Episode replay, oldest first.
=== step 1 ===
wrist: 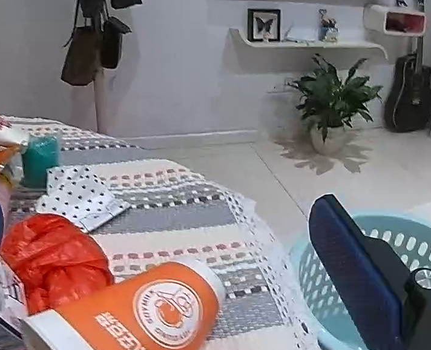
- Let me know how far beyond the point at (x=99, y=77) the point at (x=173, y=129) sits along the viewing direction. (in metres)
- 0.47 m.
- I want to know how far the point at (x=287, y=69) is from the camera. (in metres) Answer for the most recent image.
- 2.04 m.
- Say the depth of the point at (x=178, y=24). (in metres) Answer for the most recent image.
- 1.76 m.
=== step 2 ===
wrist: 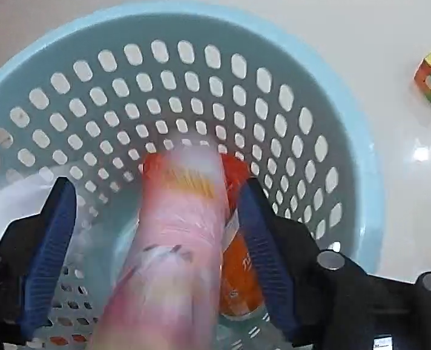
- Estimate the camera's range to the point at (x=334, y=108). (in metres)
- 0.19 m.
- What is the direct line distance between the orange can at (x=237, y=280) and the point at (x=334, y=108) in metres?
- 0.14 m.
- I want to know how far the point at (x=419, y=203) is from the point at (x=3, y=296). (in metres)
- 0.45 m.
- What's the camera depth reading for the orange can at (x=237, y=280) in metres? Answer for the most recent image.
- 0.27 m.
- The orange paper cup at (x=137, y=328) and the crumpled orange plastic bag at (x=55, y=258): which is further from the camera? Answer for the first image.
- The crumpled orange plastic bag.
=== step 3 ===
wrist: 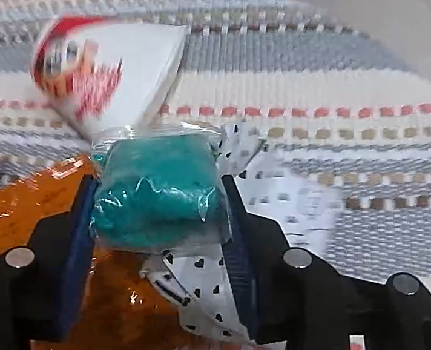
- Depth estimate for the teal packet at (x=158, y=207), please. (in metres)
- 0.10 m.
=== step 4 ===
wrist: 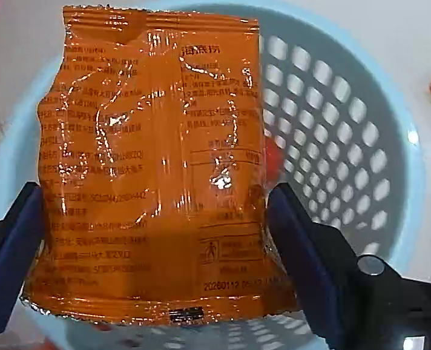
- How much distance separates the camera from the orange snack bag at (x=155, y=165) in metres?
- 0.11 m.
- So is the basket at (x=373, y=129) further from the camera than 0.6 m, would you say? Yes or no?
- No.
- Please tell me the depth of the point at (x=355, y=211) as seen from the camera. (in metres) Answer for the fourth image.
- 0.27 m.
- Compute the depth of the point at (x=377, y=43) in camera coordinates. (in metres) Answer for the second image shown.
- 0.50 m.
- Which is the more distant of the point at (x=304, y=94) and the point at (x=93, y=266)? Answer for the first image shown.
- The point at (x=304, y=94).
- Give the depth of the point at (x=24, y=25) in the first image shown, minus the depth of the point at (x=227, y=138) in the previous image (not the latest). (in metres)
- 1.41 m.
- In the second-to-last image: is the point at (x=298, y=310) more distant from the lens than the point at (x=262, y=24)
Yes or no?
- No.
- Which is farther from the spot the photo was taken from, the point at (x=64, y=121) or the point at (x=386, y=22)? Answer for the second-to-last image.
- The point at (x=386, y=22).
